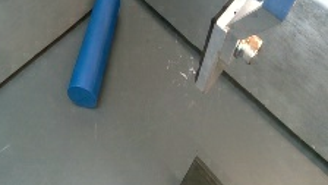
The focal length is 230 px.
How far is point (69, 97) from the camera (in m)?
0.310
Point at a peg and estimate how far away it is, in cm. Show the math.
Pixel: (94, 49)
Endpoints: (82, 42), (111, 50)
Span in pixels = √((111 - 82)² + (50 - 42)²) = 30 px
True span ≈ 4.2 cm
Distance from the camera = focal length × true span / span in pixels = 230 × 4.2 / 30 = 32.2 cm
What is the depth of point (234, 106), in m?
0.321
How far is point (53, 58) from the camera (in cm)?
36.0
